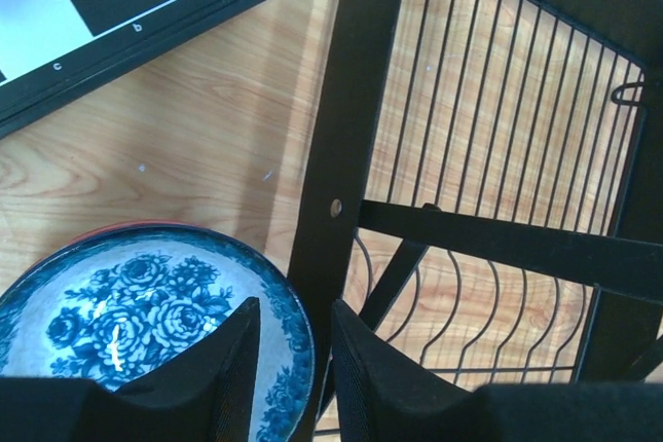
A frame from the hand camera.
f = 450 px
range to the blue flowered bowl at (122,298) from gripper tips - 0.082 metres
